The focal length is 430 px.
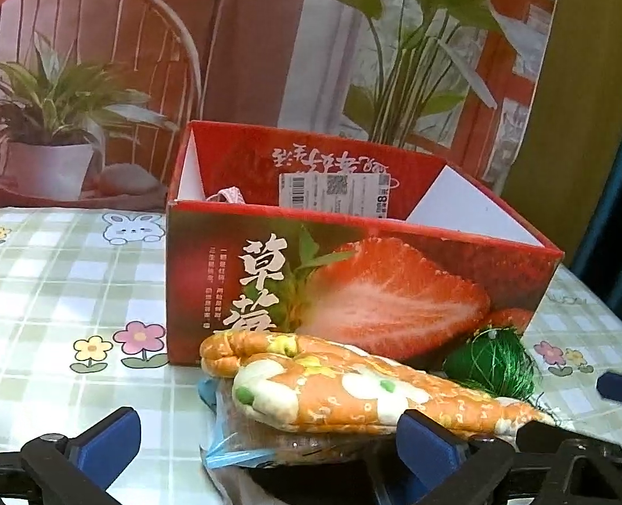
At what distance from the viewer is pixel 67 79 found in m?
0.487

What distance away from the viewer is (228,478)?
21.8cm

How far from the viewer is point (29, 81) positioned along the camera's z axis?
473 millimetres

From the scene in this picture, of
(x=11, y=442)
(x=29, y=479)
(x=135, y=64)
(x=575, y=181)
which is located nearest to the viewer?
(x=29, y=479)

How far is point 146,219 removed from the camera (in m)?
0.497

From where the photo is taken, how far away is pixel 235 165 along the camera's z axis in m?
0.456

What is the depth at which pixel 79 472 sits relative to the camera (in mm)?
69

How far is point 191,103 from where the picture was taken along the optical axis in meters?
0.547

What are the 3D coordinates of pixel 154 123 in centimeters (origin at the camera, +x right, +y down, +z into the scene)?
(-20.7, -18.0, 54.6)

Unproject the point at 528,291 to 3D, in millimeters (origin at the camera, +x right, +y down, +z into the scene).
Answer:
(179, 26, 325)

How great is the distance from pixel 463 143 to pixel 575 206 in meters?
0.323

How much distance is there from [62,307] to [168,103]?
32.9 cm

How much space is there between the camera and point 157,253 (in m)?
0.428

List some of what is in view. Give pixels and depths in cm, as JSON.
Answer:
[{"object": "checked tablecloth", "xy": [3, 296], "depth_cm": 31.5}, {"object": "red strawberry box", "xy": [363, 290], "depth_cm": 29.3}, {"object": "plastic-wrapped packet", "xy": [241, 453], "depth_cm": 18.2}, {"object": "orange flowered padded cloth", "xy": [351, 389], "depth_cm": 17.3}]

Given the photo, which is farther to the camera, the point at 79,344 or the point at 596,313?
the point at 596,313

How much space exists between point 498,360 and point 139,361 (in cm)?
26.6

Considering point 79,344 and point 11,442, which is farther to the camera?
point 79,344
